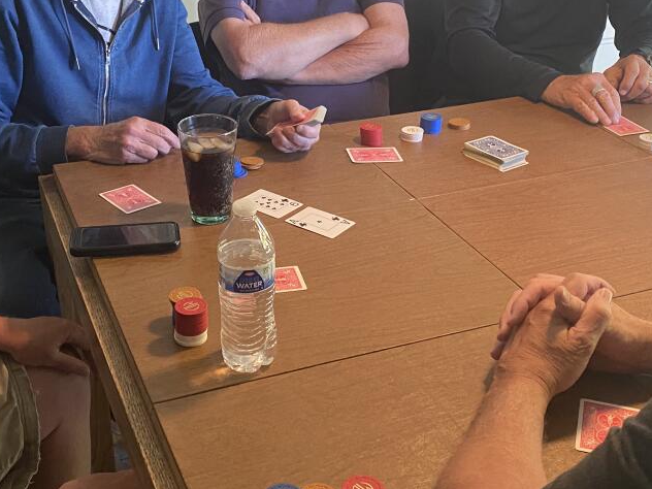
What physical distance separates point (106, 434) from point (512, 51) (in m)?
1.62

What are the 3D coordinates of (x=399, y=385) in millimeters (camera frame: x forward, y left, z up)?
(1080, -90, -173)

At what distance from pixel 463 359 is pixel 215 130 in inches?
24.5

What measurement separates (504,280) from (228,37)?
1136 millimetres

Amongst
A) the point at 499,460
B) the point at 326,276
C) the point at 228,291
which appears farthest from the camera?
the point at 326,276

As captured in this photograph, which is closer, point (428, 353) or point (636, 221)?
point (428, 353)

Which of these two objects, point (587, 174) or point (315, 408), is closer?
point (315, 408)

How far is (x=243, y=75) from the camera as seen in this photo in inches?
85.1

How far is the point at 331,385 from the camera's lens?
3.53 ft

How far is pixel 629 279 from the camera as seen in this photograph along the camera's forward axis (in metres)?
1.32

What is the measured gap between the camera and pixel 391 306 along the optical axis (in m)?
1.24

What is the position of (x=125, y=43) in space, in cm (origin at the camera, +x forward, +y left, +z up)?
(192, 45, 45)

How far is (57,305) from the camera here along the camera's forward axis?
5.85ft

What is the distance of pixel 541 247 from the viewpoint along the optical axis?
1.40m

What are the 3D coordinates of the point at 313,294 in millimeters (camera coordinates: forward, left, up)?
(1263, 20, -72)

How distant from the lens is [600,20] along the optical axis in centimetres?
253

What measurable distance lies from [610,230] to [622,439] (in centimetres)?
85

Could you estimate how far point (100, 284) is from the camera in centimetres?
130

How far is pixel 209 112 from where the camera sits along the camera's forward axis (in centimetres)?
195

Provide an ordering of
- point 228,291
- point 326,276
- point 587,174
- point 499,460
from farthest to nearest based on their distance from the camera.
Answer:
point 587,174
point 326,276
point 228,291
point 499,460

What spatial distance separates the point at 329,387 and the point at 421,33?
1820mm

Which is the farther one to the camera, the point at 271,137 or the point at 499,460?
the point at 271,137

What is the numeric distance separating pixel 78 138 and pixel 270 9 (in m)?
0.81
